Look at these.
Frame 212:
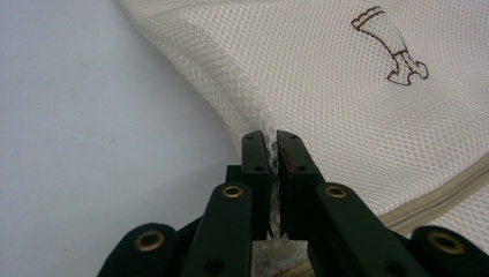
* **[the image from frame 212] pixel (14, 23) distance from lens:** 20.6 centimeters
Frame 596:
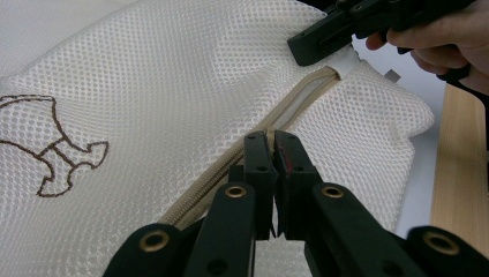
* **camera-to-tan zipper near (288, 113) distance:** 16.7 centimeters
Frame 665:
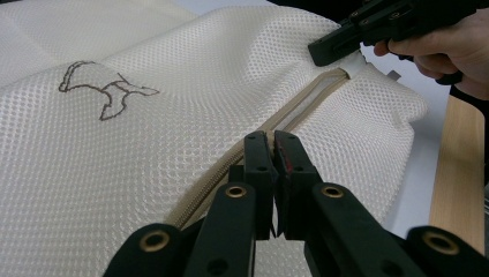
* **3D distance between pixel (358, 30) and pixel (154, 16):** 27.3 centimeters
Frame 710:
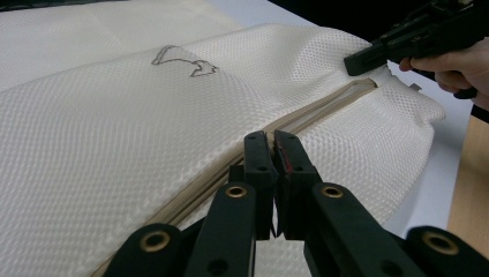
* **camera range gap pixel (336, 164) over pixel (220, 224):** 12.0 centimeters
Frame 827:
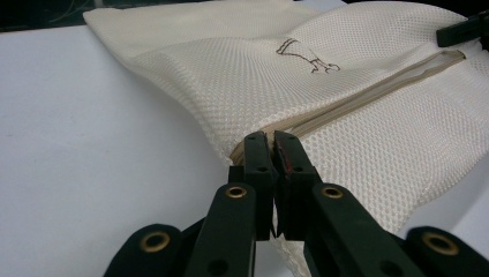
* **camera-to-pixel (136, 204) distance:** 19.0 centimeters
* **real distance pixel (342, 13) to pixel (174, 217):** 34.0 centimeters
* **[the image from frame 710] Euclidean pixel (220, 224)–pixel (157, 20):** 39.4 centimeters
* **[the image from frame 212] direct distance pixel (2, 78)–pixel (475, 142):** 32.6 centimeters
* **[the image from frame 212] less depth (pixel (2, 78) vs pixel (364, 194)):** pixel (364, 194)
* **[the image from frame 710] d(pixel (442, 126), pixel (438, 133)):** 2.3 centimeters
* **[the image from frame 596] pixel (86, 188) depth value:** 15.5 centimeters
